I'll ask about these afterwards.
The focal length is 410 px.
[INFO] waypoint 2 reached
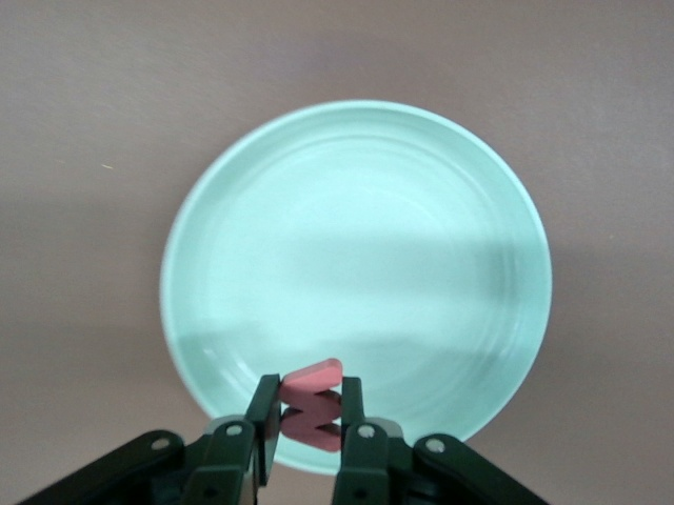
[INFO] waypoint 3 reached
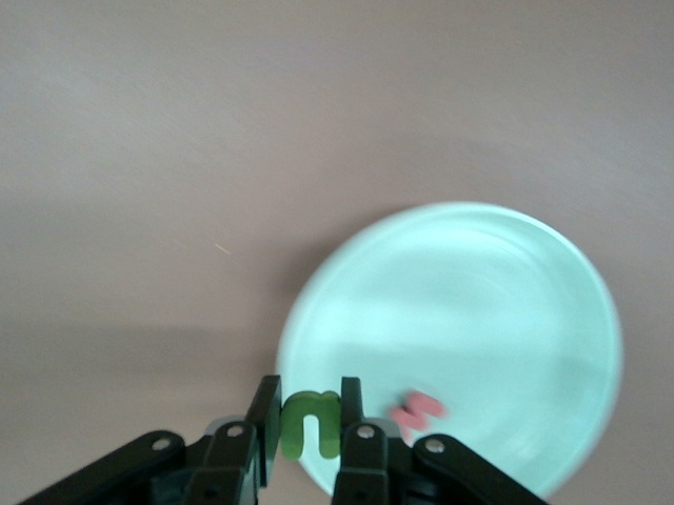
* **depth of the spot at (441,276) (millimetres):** 241
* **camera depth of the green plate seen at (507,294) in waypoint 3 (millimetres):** 246
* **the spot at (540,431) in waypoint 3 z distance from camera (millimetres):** 258
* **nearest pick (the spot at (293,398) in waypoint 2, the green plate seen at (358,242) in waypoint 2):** spot at (293,398) in waypoint 2
